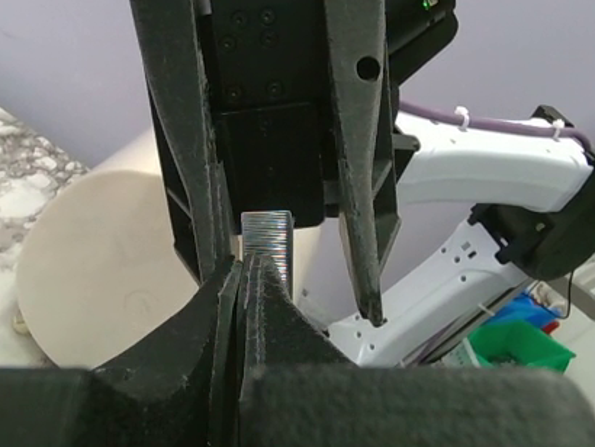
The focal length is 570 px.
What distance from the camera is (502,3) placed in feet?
2.25

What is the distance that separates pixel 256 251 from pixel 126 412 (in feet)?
0.38

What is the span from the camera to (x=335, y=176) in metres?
0.22

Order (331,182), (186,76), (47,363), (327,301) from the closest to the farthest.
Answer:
(186,76) < (331,182) < (47,363) < (327,301)

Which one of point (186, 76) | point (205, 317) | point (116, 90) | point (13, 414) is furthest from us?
point (116, 90)

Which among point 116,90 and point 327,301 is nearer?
point 116,90

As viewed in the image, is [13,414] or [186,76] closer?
[13,414]

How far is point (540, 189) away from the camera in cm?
43.8

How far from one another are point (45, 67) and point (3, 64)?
59 millimetres

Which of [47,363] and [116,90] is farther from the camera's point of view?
[116,90]

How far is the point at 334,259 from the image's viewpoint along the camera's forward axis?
2.906 ft

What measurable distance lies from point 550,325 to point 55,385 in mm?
1298

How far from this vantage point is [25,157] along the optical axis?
700mm

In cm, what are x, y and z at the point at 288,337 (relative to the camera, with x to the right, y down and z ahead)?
(-0.2, 1.8, 9.0)

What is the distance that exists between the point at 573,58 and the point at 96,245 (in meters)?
0.62

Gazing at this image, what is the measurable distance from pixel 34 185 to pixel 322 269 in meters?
0.44

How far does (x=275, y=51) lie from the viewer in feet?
0.65

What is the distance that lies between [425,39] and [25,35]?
0.62 m

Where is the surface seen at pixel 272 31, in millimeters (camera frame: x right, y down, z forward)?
(-9, -67, 196)

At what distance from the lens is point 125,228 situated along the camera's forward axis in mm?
436

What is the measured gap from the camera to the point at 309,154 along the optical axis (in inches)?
8.39

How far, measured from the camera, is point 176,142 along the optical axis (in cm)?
17.7

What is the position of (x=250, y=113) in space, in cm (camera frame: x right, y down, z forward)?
(-1.7, -4.0, 20.7)
